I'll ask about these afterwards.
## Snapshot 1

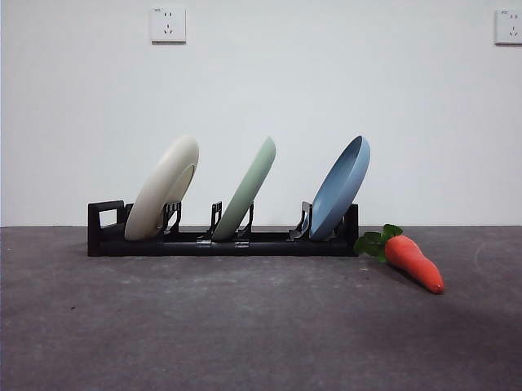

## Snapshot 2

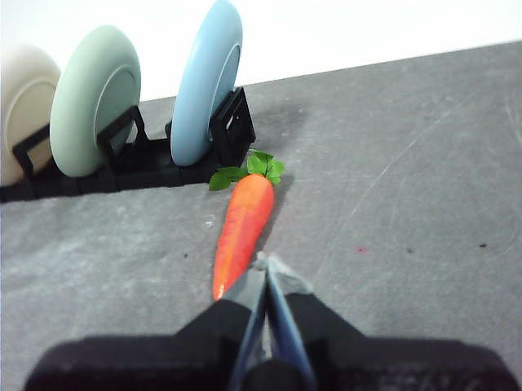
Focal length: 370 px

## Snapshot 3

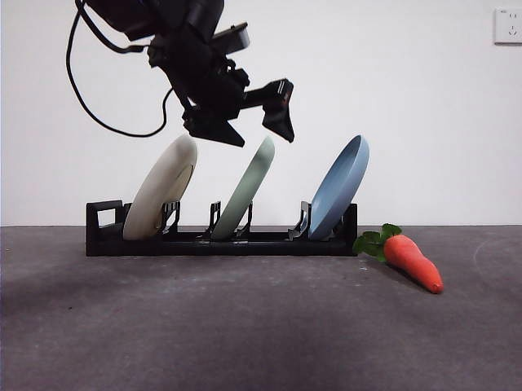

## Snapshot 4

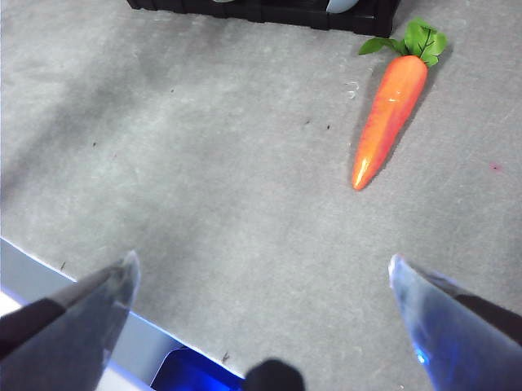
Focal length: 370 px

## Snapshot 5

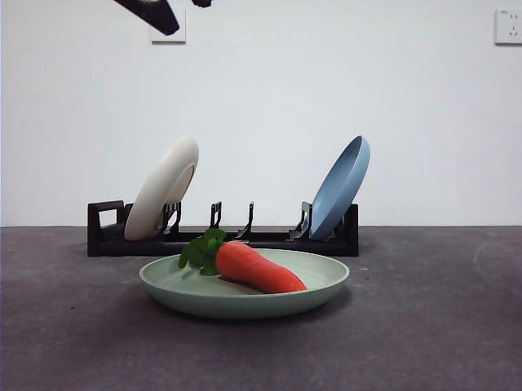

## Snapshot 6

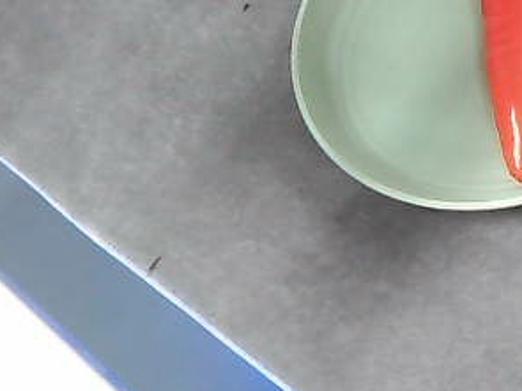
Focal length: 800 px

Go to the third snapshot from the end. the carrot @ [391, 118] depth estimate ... 0.344 metres
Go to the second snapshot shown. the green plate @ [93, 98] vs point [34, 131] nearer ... The green plate @ [93, 98]
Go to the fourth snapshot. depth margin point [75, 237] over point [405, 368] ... 0.135 metres
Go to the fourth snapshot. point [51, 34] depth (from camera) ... 0.606 metres
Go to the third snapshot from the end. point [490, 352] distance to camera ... 0.085 metres
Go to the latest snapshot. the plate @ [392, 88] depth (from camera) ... 0.404 metres
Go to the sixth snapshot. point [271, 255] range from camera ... 0.391 metres
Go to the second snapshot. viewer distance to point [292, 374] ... 0.073 metres
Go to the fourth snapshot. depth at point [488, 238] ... 0.306 metres
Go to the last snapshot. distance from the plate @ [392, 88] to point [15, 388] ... 0.246 metres
